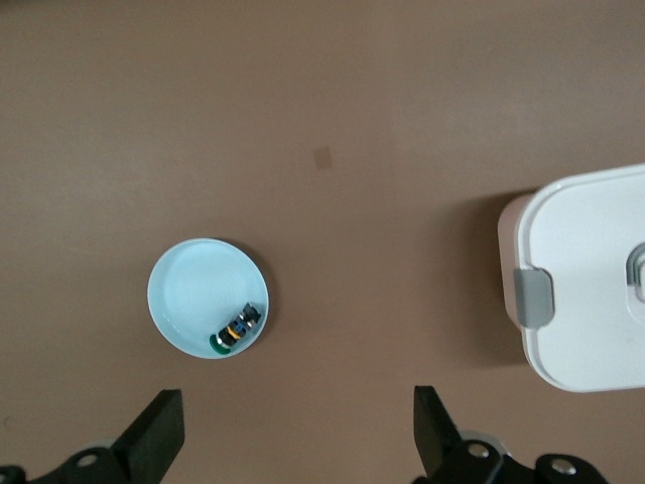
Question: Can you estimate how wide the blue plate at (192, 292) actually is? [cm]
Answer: Roughly 18.5 centimetres.

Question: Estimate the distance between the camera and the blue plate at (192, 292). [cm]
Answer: Roughly 59.7 centimetres.

